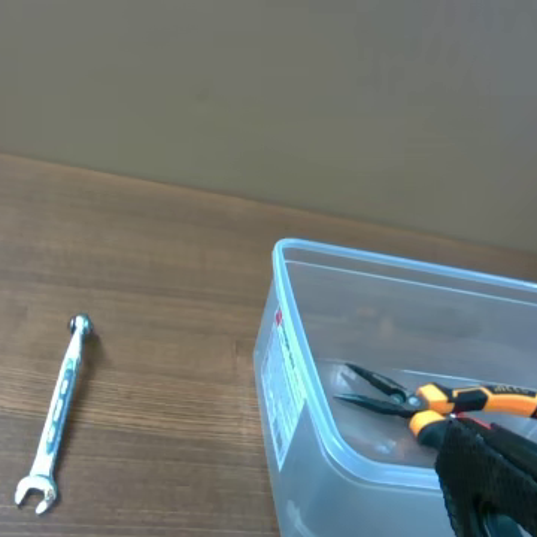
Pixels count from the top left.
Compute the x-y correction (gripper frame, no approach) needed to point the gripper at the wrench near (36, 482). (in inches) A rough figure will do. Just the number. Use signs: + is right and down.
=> (-4, 5)
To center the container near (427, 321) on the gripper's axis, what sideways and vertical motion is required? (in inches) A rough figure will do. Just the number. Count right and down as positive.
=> (6, 5)
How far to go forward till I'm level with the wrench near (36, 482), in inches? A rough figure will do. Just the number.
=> 4
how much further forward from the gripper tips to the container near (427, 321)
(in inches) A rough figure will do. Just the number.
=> 10
